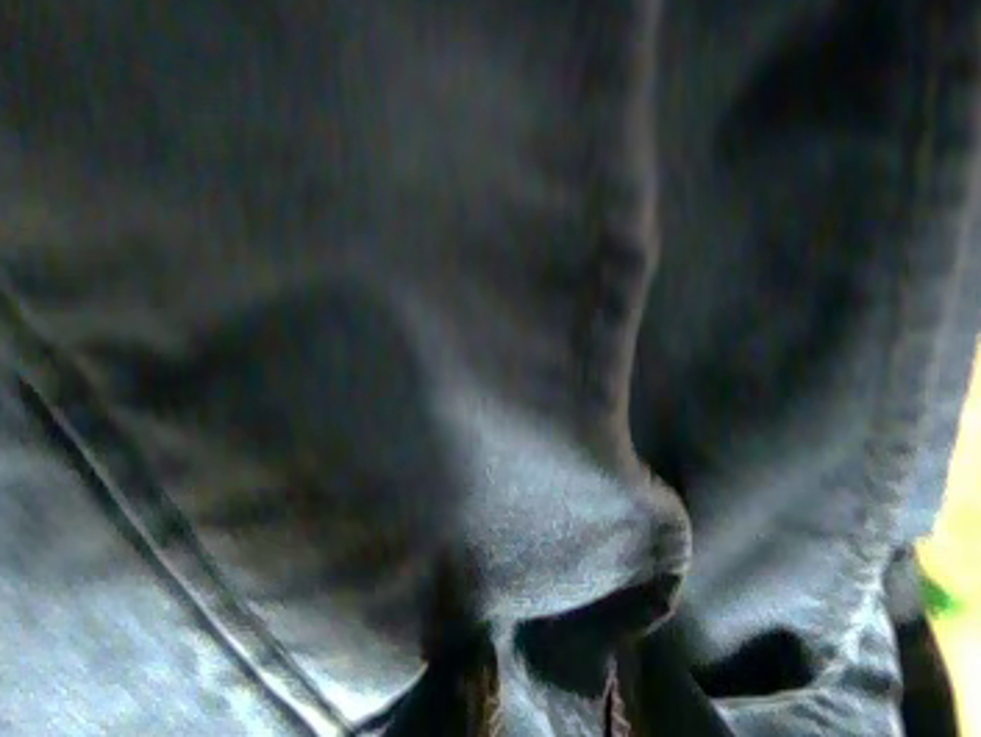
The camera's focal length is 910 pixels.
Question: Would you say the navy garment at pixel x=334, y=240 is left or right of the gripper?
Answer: left

